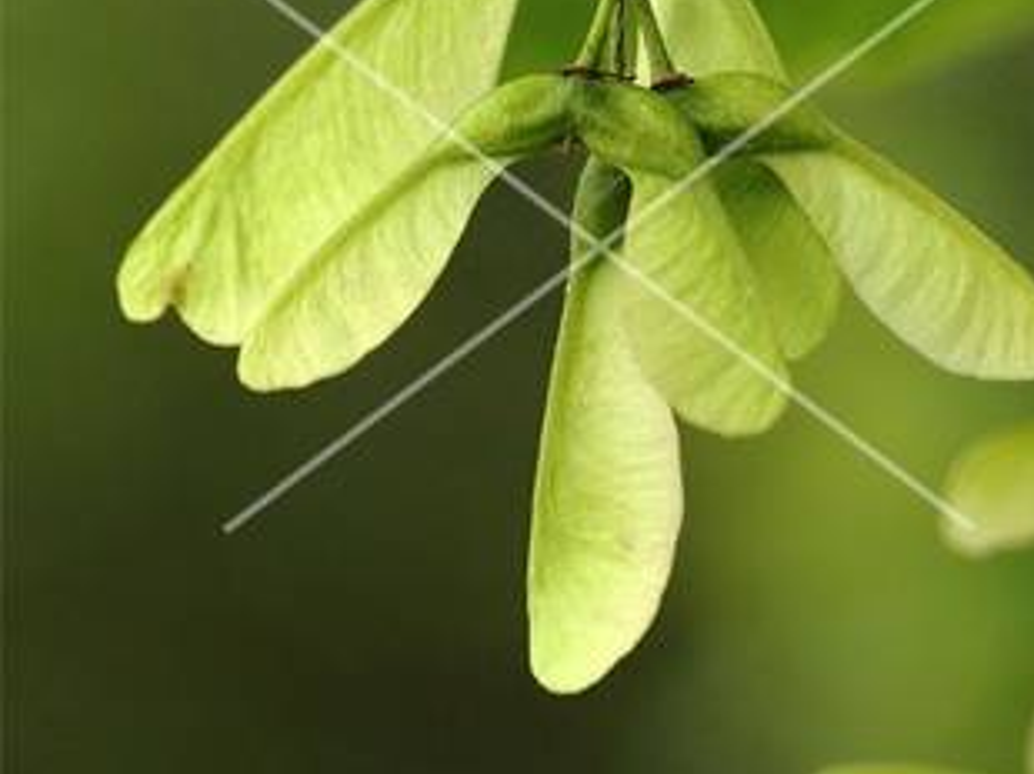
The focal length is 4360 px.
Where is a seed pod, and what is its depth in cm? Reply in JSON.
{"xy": [602, 475], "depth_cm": 26.6}
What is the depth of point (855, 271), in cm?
27.4
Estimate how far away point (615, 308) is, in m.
0.269
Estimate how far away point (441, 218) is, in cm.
27.3
